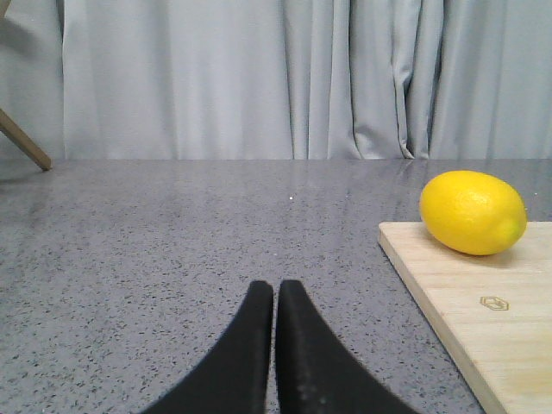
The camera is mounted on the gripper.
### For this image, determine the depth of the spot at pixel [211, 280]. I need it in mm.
335 millimetres

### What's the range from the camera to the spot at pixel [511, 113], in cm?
74.0 centimetres

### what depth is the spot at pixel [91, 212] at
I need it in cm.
47.5 centimetres

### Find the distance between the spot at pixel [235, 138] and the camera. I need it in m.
0.708 metres

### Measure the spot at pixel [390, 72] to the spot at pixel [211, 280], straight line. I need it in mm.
473 millimetres

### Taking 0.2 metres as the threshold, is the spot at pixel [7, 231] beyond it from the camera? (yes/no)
Yes

